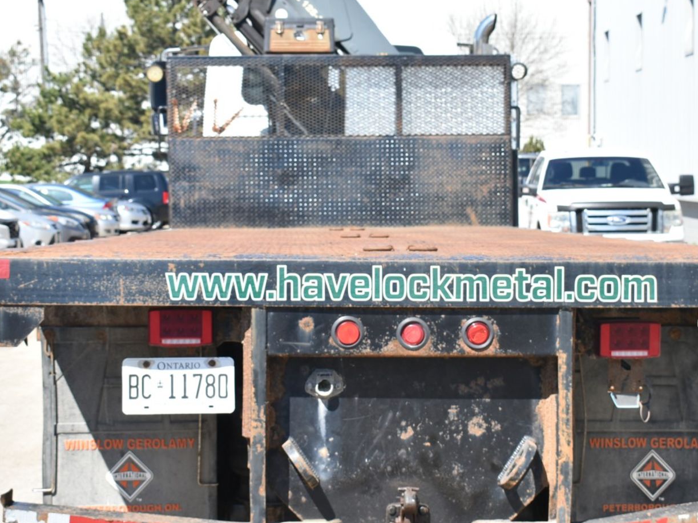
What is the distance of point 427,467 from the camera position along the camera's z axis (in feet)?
14.7

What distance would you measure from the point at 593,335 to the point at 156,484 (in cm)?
179

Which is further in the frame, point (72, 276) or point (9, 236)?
point (9, 236)

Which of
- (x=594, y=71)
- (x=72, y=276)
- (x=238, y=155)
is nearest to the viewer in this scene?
(x=72, y=276)

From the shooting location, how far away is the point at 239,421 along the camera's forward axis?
4828mm

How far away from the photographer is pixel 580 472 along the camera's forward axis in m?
4.66

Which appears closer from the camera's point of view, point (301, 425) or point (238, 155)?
point (301, 425)

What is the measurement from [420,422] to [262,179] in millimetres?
3545

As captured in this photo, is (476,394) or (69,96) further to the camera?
(69,96)

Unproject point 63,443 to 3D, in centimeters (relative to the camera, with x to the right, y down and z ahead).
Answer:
(-111, 71, 477)

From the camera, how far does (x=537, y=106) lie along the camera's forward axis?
53669 mm

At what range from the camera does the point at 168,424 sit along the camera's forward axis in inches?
187

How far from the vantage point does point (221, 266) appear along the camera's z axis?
4194mm

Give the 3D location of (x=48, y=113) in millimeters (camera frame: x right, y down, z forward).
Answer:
(-10800, -5317, 44111)

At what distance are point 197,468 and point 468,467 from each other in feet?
3.53

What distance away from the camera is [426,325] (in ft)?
13.9

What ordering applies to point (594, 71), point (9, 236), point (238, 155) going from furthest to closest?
1. point (594, 71)
2. point (9, 236)
3. point (238, 155)

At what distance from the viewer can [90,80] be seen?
1761 inches

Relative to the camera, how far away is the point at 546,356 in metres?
4.29

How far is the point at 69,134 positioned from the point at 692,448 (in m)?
40.9

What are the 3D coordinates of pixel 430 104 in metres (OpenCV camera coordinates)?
(0.53, -1.02, 7.82)

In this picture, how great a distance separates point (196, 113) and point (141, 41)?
35.9m

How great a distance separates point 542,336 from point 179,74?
4.36 m
